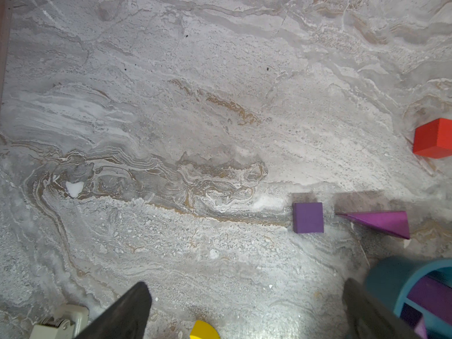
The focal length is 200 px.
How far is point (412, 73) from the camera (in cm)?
23.5
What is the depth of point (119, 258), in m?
0.216
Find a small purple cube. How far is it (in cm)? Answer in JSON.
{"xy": [308, 222], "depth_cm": 20.3}
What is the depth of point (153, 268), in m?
0.214
